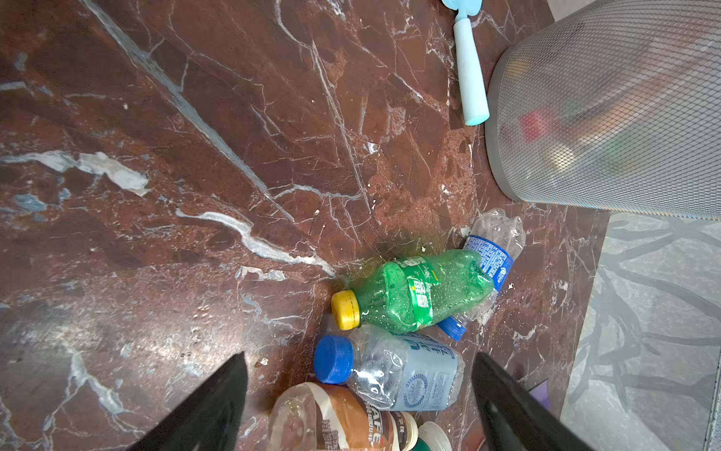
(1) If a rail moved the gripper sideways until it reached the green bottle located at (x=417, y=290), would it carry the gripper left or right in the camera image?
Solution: Right.
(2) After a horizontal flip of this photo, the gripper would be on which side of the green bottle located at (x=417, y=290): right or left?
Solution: Right.
